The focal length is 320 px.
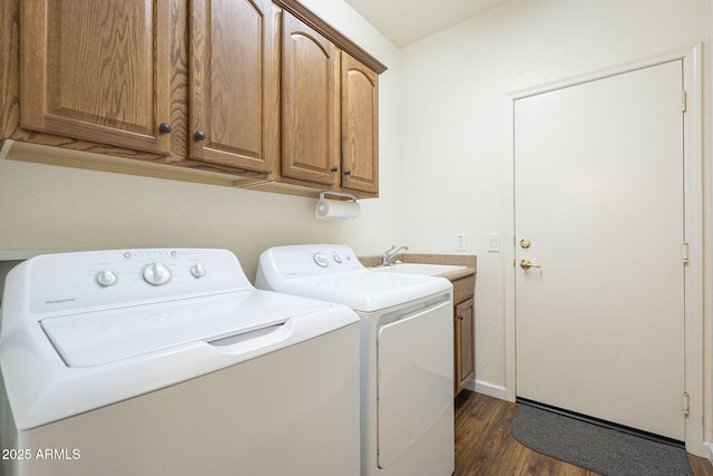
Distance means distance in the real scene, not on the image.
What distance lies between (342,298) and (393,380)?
0.33 m

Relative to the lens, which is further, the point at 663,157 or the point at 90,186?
the point at 663,157

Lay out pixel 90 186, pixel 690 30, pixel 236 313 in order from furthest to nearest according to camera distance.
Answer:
pixel 690 30 > pixel 90 186 > pixel 236 313

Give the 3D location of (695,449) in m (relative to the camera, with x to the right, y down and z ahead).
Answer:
(1.72, 1.07, 1.62)

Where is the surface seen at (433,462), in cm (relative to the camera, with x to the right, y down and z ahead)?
(32, 94, 133)

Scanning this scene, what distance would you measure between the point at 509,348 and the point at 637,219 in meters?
1.08

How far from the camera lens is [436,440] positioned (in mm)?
1346

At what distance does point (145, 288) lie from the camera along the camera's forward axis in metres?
0.98

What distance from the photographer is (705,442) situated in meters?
1.60

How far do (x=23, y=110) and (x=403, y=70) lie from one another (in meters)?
2.59

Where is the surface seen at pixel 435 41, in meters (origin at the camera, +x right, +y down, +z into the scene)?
(0.63, -1.57, 2.55)

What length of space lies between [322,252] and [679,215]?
1.89 m

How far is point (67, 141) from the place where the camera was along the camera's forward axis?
86cm

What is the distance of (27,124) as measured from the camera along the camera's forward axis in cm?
78

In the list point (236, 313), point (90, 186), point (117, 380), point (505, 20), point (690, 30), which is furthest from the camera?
point (505, 20)

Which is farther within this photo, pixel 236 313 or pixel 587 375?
pixel 587 375

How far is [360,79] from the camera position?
1815 mm

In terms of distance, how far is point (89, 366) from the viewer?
0.53m

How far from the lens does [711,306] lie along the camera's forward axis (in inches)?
63.0

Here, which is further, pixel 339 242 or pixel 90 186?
pixel 339 242

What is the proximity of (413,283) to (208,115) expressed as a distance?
1.00m

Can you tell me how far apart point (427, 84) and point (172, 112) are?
214 cm

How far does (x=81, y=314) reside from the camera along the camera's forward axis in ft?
2.70
